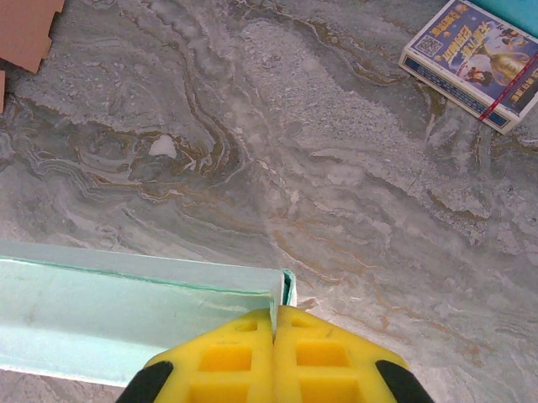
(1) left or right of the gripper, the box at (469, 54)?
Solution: Right, as far as I can tell.
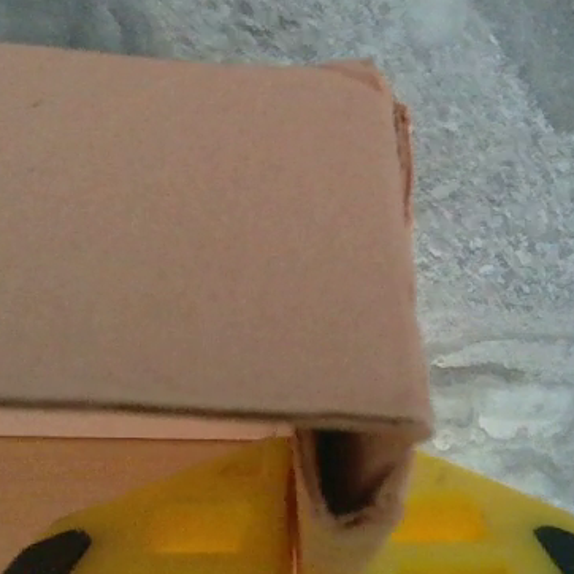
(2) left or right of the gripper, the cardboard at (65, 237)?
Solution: Left, as far as I can tell.
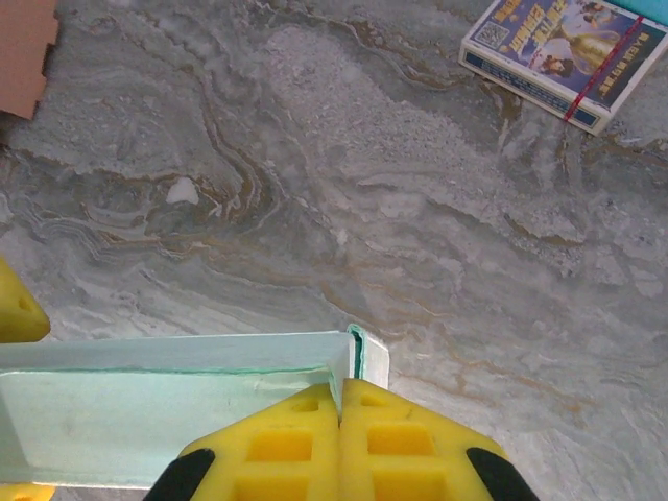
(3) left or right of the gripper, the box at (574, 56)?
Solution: Right, as far as I can tell.
